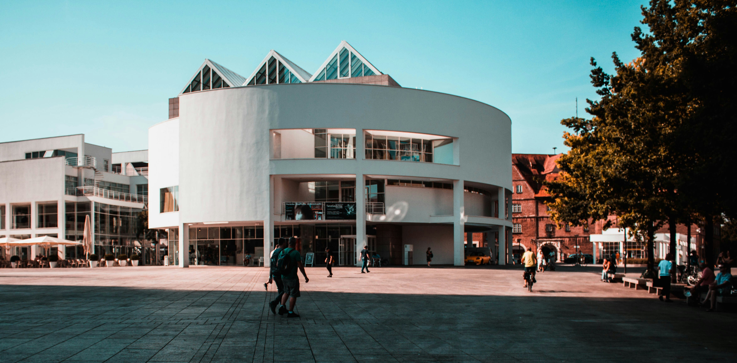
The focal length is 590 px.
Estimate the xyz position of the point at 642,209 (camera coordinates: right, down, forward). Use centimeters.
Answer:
(933, 97, 1998)

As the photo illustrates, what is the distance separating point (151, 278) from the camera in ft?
83.6

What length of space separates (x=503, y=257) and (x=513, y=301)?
3032cm

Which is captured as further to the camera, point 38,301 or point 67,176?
point 67,176

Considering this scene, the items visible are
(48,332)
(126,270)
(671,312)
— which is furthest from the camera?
(126,270)

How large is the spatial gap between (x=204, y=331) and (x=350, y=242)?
31684 millimetres

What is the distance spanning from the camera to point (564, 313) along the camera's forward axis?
1284cm

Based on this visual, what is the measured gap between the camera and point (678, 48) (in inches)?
712

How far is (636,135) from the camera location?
19.5 meters

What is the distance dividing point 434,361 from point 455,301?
25.8 feet

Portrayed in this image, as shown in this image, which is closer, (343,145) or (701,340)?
(701,340)

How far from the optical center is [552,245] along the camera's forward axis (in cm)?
7200

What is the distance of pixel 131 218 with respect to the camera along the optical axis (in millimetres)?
59125

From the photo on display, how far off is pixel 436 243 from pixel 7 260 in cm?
3466

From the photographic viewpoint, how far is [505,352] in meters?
8.01

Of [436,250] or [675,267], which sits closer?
[675,267]

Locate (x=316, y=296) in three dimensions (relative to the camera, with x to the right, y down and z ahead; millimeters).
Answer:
(-1447, 3222, 16422)

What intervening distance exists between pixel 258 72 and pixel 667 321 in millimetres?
51956

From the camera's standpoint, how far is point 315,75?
5616cm

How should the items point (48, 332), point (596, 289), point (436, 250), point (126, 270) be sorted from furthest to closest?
point (436, 250) → point (126, 270) → point (596, 289) → point (48, 332)

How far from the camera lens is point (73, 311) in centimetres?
1221

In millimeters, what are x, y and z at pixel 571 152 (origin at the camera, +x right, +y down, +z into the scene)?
(11741, -1684, 33906)

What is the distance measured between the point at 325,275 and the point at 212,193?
14190 mm
